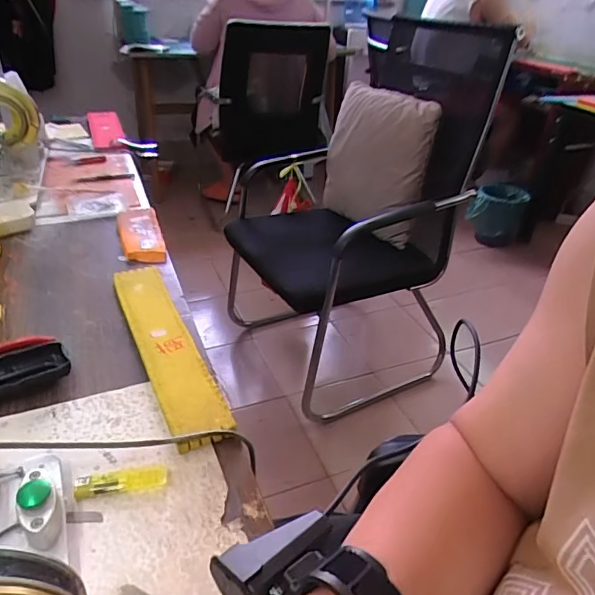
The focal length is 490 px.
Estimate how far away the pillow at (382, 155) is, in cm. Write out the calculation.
Opposite edges: (413, 96), (377, 237)
Actual span ≈ 40.9 cm
Span in the image = √((413 - 377)² + (237 - 96)²) = 146 px
Distance from the camera = focal length · actual span / span in the image = 490 · 40.9 / 146 = 137.3 cm
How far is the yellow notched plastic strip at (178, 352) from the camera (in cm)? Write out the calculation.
Opposite edges: (139, 268), (203, 430)
Actual span ≈ 21.4 cm
Span in the image = √((203 - 139)² + (430 - 268)²) = 174 px
Distance from the camera = focal length · actual span / span in the image = 490 · 21.4 / 174 = 60.3 cm
